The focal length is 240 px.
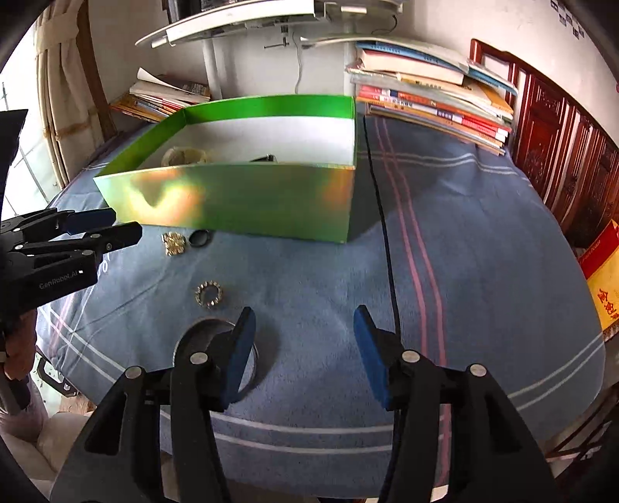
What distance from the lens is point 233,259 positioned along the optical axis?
0.194 meters

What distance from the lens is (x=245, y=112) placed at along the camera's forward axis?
11.90 inches

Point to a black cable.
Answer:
[385,232]

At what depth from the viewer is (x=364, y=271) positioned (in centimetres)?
18.1

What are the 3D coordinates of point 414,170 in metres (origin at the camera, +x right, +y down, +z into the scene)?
(0.137, -0.103, 0.269)

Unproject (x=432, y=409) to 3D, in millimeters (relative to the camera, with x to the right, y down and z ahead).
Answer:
(36, 45, 50)

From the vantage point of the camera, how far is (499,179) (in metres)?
0.266

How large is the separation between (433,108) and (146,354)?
52.0 cm

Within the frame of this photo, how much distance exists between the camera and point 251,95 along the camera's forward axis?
560 mm

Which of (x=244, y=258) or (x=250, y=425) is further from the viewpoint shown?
(x=244, y=258)

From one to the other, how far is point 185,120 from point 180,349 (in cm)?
35.5

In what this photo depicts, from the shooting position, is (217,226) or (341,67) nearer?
(217,226)

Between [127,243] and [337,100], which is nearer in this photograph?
[127,243]

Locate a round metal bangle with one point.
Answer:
(209, 336)

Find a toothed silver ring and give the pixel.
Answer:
(209, 293)

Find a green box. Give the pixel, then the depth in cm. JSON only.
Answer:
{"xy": [231, 201], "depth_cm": 18.0}

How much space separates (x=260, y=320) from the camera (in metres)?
0.159

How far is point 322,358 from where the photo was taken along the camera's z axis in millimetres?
140

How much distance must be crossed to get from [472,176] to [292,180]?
0.267 m

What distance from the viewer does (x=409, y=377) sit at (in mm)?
68

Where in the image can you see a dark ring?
(200, 238)

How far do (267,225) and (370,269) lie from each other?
90 millimetres
